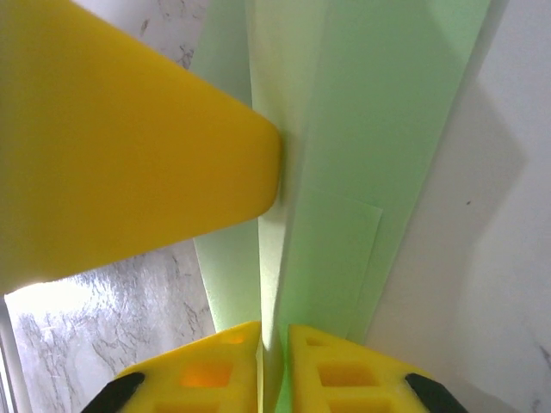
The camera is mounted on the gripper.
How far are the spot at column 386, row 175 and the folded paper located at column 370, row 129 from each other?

12 millimetres

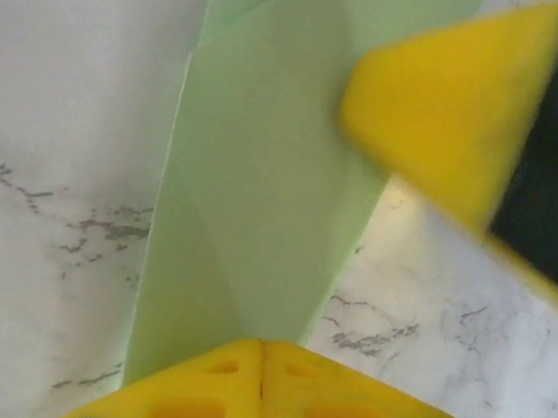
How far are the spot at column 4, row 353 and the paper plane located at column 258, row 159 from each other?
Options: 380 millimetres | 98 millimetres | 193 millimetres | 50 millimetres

50 millimetres

